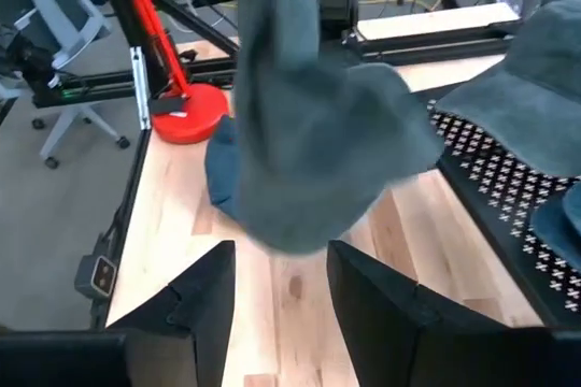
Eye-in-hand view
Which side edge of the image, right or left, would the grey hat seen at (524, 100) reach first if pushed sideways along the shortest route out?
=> right
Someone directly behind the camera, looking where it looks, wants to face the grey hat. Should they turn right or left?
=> right
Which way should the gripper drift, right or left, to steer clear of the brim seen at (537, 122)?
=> left
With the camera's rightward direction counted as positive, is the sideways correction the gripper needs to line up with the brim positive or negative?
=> positive
